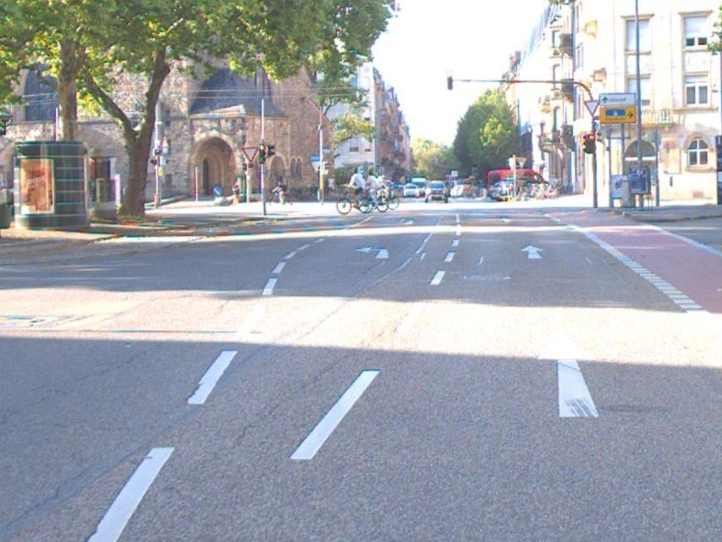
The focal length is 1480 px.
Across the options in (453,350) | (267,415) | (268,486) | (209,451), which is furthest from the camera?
(453,350)

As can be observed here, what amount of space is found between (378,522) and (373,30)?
5991 cm

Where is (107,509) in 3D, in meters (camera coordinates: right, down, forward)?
(-1.13, 1.02, 6.97)

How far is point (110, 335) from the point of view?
14617 millimetres

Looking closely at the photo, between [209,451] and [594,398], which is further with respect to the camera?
[594,398]

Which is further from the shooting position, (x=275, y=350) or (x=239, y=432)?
(x=275, y=350)

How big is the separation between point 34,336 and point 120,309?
2479 mm

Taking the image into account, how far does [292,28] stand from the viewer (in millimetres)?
61056

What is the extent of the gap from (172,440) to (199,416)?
0.84 m

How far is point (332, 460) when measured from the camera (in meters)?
8.00

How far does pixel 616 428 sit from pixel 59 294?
12017 millimetres

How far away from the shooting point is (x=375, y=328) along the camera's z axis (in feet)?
48.0

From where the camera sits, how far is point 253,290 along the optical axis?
19.4m

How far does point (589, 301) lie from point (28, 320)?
6.23 m

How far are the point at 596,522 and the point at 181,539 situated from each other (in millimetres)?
1777

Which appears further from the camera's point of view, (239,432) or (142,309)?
(142,309)

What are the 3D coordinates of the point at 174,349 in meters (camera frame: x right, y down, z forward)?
(-1.59, 0.64, 13.25)

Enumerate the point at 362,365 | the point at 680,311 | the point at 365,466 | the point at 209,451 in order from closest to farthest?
the point at 365,466, the point at 209,451, the point at 362,365, the point at 680,311

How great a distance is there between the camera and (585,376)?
11119 millimetres

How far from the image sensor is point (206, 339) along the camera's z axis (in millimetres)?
13990

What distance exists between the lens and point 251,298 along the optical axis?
18.3m

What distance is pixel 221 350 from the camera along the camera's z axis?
516 inches

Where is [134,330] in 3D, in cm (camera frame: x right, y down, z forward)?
(-222, 55, 1523)
